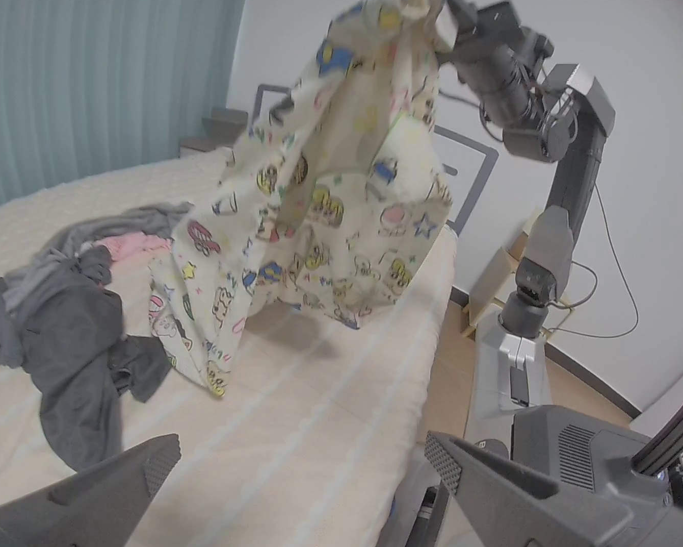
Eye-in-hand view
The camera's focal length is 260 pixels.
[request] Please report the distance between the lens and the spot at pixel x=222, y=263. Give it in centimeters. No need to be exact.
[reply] Maybe 27 cm.
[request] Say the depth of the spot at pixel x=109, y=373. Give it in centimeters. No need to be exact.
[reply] Looks like 23 cm.
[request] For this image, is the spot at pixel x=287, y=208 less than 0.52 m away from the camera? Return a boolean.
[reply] true
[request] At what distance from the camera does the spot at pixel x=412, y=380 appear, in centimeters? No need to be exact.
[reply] Approximately 46 cm.
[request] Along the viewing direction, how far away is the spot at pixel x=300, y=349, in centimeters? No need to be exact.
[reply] Looks like 43 cm.
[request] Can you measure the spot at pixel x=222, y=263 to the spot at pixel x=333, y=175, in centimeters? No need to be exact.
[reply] Close to 15 cm.
